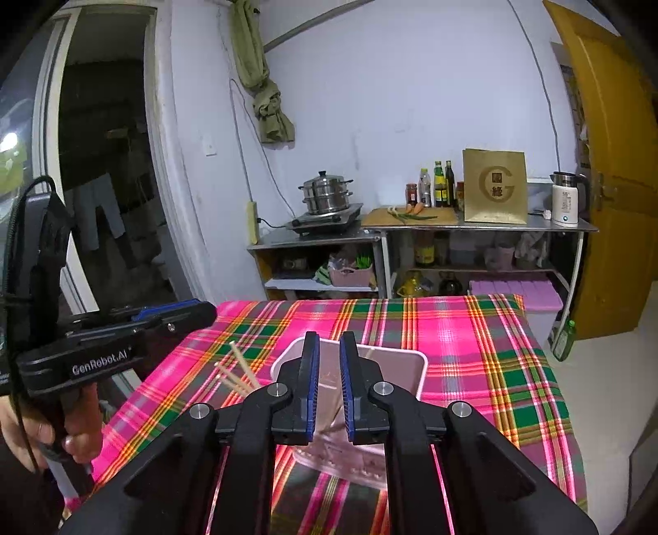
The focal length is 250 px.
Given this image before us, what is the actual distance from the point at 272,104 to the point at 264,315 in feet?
4.467

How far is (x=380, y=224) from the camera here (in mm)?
1071

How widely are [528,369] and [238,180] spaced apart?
4.655 feet

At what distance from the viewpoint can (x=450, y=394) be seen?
0.306 metres

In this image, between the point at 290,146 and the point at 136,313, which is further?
the point at 290,146

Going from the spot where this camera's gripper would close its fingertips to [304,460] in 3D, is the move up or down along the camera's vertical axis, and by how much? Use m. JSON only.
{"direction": "down", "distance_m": 0.192}

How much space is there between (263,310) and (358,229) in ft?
2.362

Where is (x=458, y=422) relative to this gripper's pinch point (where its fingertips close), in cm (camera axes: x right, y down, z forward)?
(3.8, 0.7, -7.0)

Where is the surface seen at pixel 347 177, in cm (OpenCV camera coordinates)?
(12.5, -60.9, 147.5)

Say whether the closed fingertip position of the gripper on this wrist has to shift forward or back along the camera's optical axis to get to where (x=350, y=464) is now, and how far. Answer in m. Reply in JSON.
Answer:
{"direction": "forward", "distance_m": 0.076}

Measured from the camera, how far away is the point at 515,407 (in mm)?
240

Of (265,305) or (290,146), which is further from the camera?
(290,146)

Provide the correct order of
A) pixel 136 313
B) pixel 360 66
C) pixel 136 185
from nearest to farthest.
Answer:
1. pixel 136 313
2. pixel 360 66
3. pixel 136 185

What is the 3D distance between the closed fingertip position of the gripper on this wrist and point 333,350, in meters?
0.143

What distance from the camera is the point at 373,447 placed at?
17.1 cm

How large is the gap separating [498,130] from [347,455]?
5.179ft

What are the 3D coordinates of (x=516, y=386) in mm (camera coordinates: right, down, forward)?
(280, 162, 270)

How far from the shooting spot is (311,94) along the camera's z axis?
129.6 cm

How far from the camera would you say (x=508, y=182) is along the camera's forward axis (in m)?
0.773

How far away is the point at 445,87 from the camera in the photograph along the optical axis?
39.80 inches

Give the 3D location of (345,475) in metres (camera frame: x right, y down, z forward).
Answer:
(0.021, 0.229, 0.226)

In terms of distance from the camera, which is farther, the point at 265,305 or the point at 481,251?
the point at 481,251

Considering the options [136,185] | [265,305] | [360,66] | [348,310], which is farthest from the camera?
[136,185]

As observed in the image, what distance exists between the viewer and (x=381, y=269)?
1172mm

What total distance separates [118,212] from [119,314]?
267.2cm

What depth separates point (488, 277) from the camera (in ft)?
4.056

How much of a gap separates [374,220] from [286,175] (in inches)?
32.02
